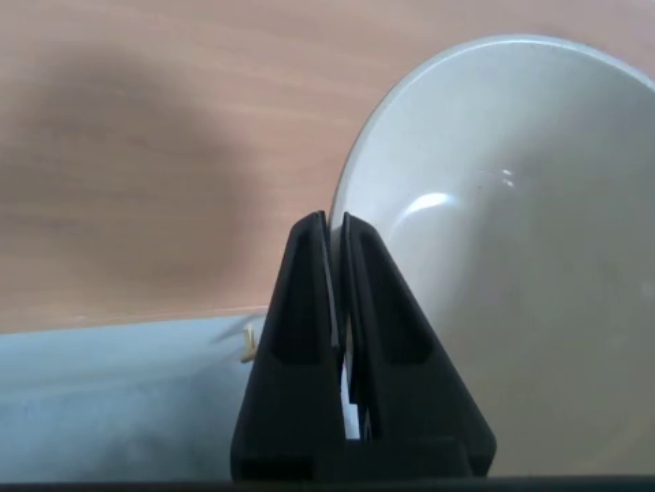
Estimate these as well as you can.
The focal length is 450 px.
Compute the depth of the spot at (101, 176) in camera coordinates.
From the viewpoint of this photo, the spot at (101, 176) is 27.2 centimetres away.
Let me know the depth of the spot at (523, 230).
The spot at (523, 230) is at a depth of 18.7 centimetres.
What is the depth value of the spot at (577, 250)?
The spot at (577, 250) has a depth from the camera of 18.2 centimetres.
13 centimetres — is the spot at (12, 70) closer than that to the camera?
no
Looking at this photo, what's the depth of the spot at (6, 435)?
By my estimate, the spot at (6, 435) is 76.7 centimetres from the camera.
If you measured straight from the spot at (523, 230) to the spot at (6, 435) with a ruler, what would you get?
The segment joining the spot at (523, 230) and the spot at (6, 435) has a length of 95.0 centimetres.
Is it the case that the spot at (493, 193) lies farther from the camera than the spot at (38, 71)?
no
